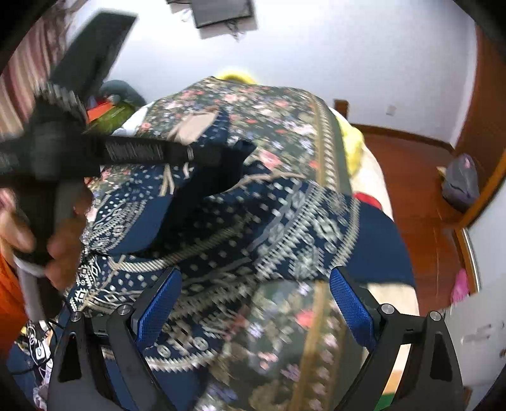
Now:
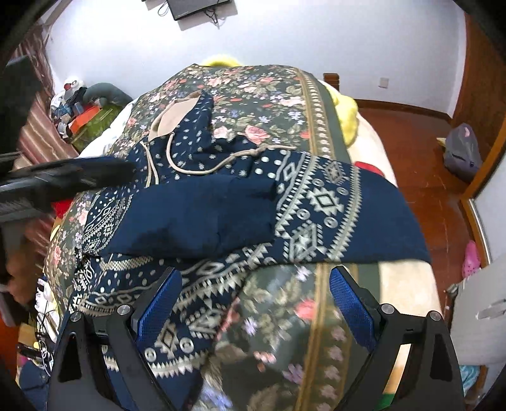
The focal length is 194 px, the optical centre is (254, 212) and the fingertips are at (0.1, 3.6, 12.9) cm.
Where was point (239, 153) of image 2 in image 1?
[254, 176]
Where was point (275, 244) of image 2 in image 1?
[282, 262]
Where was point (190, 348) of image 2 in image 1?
[204, 346]
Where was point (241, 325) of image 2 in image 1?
[248, 328]
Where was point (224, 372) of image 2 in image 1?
[232, 368]
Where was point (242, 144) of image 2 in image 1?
[257, 168]
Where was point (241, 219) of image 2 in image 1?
[253, 237]
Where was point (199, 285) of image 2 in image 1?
[213, 292]
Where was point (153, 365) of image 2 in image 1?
[167, 361]
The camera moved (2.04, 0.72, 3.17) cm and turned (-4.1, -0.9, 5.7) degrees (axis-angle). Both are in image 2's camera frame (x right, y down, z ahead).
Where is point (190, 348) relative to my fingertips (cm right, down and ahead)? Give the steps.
Same point in image 1: (204, 346)
Lens distortion: too large to triangulate
Depth ≈ 13.1 cm
Right of the camera ≈ -5.6 cm
Down from the camera ≈ 11.8 cm
Offset = (right, down, depth) − fingertips = (-5.6, 11.8, 13.1) − (0.1, 3.6, 12.9) = (-5.7, 8.2, 0.2) cm
Between the fingers? no
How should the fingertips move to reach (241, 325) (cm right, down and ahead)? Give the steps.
Same point in image 1: (248, 328)
Lens distortion: too large to triangulate
Depth ≈ 16.1 cm
Right of the camera ≈ -1.2 cm
Down from the camera ≈ 10.6 cm
Offset = (right, down, depth) − fingertips = (-1.2, 10.6, 16.1) − (0.1, 3.6, 12.9) = (-1.3, 7.0, 3.2) cm
Between the fingers? no
